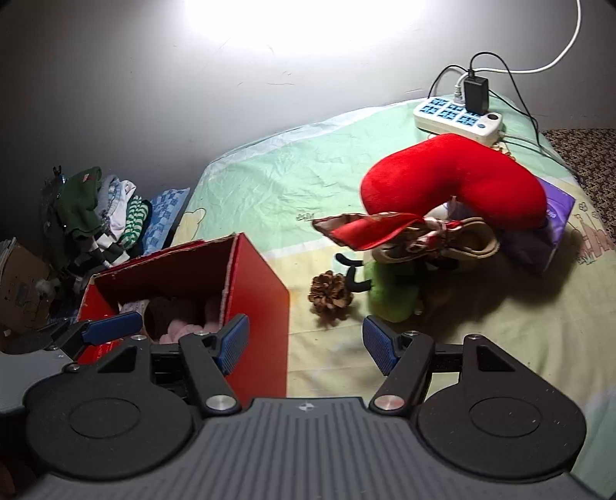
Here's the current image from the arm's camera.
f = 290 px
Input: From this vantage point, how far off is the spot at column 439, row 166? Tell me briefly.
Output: Maybe 249 mm.
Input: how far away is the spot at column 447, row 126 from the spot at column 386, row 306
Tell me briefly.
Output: About 350 mm apart.
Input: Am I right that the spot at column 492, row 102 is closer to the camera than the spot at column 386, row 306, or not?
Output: no
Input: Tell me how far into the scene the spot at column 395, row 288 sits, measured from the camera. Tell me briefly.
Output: Estimated at 269 mm.
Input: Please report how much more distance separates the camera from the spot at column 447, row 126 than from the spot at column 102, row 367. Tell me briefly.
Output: Approximately 363 mm.
